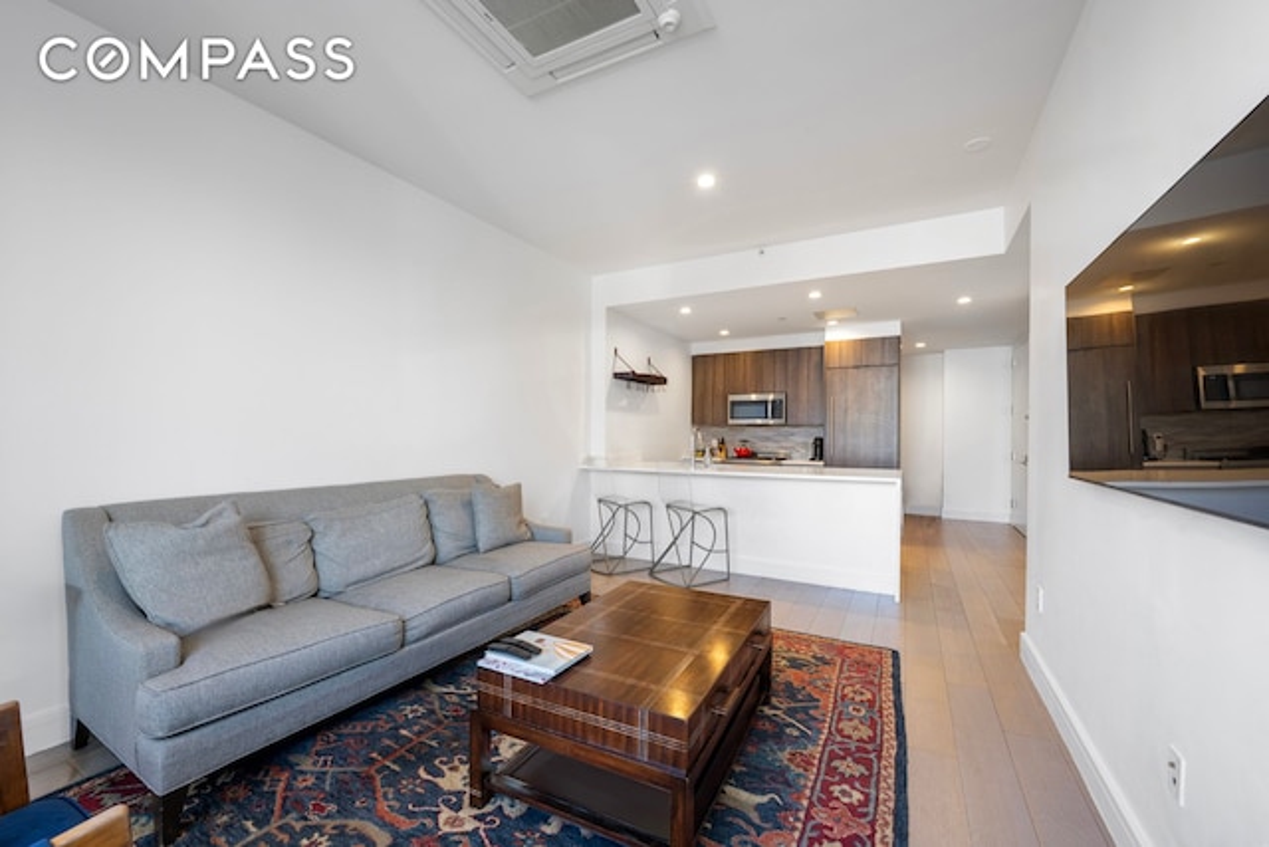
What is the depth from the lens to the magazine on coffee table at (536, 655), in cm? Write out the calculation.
Edge pixels: (477, 664), (592, 646)
Real size across the line of sight ≈ 37.9 cm
Size in pixels = √((592 - 477)² + (664 - 646)²) = 116 px
Focal length ≈ 530 px
Depth = focal length × real size / size in pixels = 530 × 37.9 / 116 = 173.2 cm
